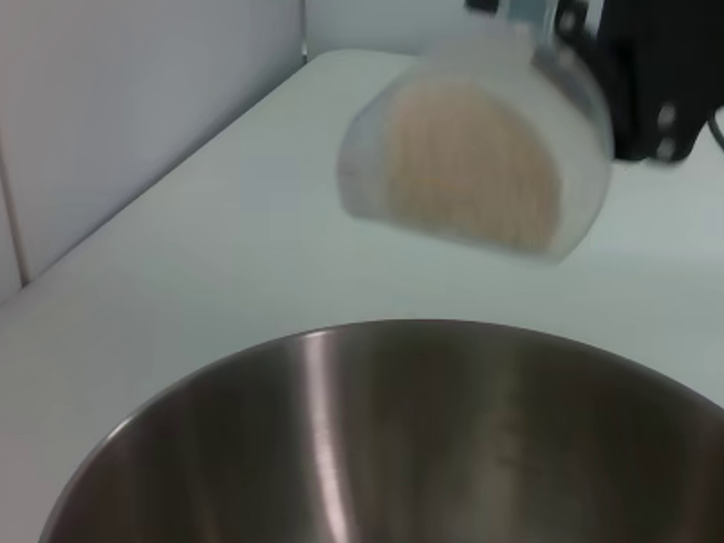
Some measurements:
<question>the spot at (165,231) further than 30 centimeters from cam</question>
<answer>Yes.</answer>
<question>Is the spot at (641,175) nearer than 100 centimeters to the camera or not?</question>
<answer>Yes.</answer>
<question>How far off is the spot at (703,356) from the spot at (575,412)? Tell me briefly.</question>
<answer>About 14.8 centimeters.</answer>
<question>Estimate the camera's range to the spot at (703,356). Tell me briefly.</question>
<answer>About 52.3 centimeters.</answer>
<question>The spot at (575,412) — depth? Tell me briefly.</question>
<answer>That's 40.1 centimeters.</answer>
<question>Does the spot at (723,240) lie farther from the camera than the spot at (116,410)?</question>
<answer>Yes.</answer>
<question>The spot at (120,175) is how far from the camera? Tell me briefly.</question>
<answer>65.6 centimeters or so.</answer>
